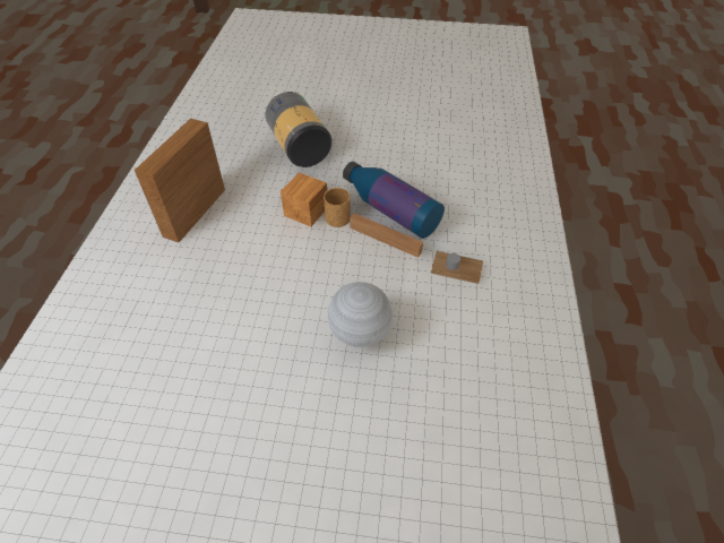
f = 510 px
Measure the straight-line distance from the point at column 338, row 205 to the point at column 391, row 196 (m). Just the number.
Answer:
0.07
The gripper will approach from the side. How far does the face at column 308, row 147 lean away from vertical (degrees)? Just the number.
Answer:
0
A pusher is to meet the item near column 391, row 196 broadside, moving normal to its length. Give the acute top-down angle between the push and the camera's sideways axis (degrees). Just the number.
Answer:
47
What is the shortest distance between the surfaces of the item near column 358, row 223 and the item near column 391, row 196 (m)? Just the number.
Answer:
0.01
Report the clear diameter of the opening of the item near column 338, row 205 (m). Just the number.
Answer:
0.03
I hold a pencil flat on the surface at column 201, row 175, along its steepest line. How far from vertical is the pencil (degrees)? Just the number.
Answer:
0
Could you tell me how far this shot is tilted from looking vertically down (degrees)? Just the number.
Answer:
40
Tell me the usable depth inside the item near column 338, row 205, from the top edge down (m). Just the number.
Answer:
0.04
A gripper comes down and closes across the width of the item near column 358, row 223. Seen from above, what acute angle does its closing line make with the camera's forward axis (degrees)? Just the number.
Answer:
31
